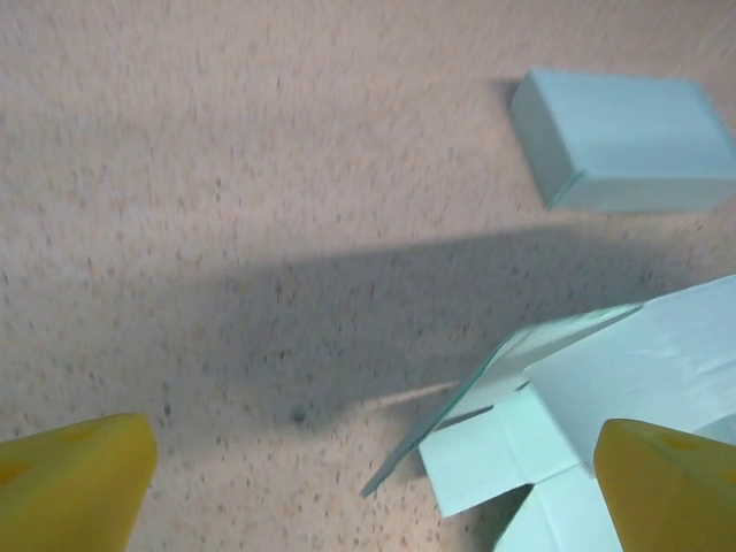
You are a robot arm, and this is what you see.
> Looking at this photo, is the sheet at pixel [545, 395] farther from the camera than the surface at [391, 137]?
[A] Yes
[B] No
[B]
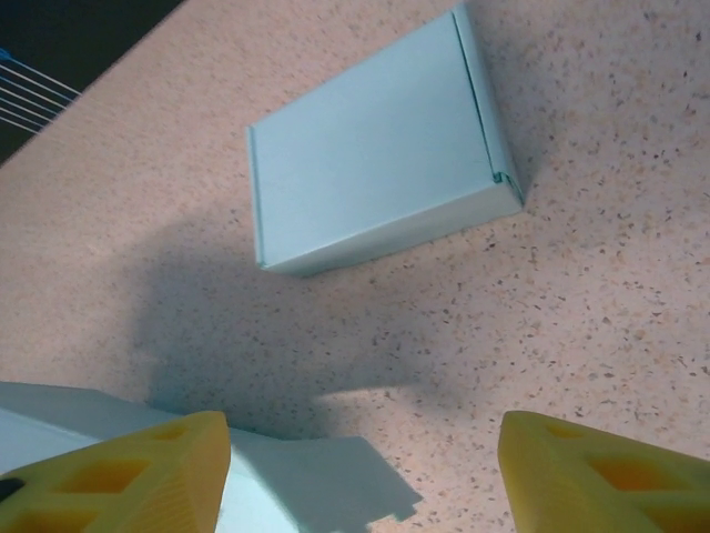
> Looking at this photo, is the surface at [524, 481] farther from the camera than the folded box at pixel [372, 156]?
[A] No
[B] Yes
[A]
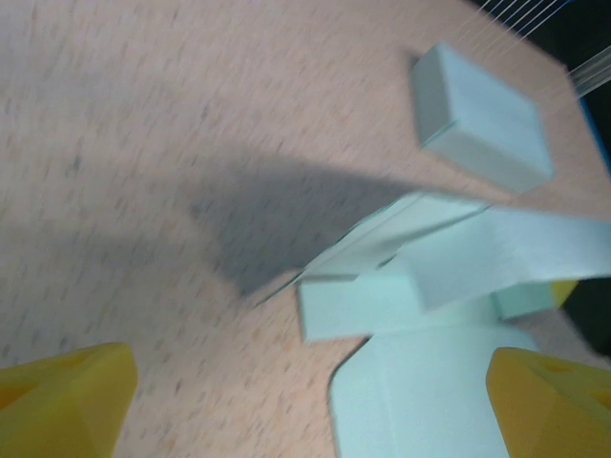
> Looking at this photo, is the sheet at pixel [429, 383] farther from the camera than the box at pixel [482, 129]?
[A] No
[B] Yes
[A]
